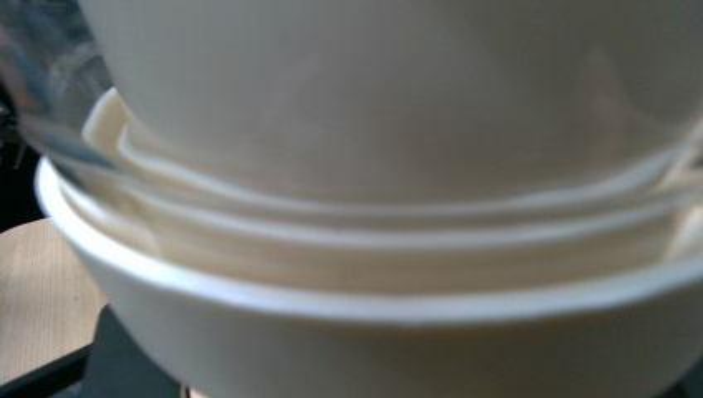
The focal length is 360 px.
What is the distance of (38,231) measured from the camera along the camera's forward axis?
1.154 ft

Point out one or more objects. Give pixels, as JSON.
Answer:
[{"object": "cup rims", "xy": [349, 274]}]

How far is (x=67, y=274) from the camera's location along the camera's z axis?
0.297 meters

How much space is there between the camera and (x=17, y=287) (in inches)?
11.29

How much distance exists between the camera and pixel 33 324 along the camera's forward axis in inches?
10.03

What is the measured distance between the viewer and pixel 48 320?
0.256m
